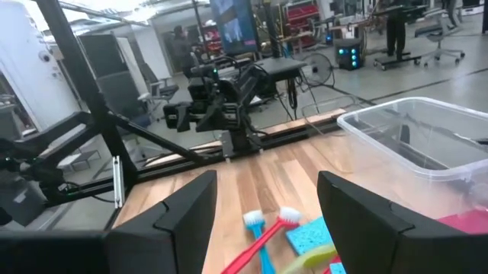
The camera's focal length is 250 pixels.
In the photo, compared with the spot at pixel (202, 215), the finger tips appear higher.
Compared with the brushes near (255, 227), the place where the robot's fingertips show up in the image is higher.
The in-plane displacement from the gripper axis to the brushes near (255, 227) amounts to 0.011m to the right and 0.268m down.
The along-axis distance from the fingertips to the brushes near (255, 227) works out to 0.281m.
